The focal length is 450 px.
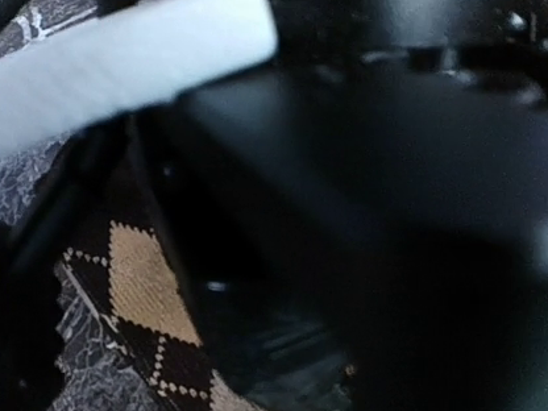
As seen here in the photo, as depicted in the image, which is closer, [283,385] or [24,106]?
[24,106]

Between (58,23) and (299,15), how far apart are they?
214 mm

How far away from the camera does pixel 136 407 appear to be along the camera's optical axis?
139 mm

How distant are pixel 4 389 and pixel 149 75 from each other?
4.0 centimetres

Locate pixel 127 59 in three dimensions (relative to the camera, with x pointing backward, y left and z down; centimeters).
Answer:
(-3.0, 1.0, -1.0)

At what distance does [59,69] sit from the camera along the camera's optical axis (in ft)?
0.095

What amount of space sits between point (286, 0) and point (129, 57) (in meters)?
0.013

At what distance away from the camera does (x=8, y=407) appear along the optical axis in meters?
0.045

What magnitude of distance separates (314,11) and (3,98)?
0.024 m

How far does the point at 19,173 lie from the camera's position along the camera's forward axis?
16.7cm

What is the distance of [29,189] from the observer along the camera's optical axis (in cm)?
16.5

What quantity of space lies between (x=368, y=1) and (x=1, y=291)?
2.00 inches

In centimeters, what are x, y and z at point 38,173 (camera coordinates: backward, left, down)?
(-16.8, 9.6, -1.3)

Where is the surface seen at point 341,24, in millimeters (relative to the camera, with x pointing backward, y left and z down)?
(-34, -5, -14)

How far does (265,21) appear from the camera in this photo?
1.29 inches

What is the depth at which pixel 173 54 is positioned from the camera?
0.031m

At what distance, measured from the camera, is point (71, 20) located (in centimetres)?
20.0

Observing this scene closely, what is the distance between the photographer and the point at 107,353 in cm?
14.5
